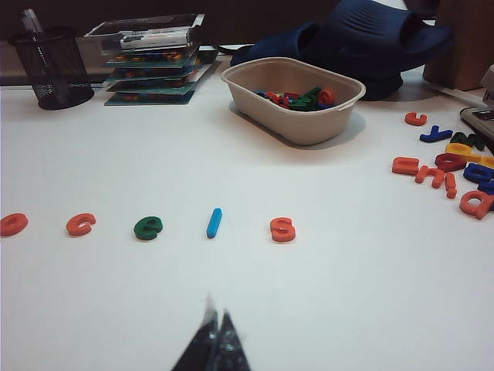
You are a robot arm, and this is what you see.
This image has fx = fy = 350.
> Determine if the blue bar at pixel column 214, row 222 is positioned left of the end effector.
yes
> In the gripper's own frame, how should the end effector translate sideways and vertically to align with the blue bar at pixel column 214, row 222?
left by 0.026 m, then down by 0.102 m
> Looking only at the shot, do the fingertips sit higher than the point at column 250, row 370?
yes
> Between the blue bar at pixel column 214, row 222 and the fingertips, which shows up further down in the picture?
the fingertips
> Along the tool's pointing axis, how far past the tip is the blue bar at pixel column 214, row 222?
roughly 0.174 m
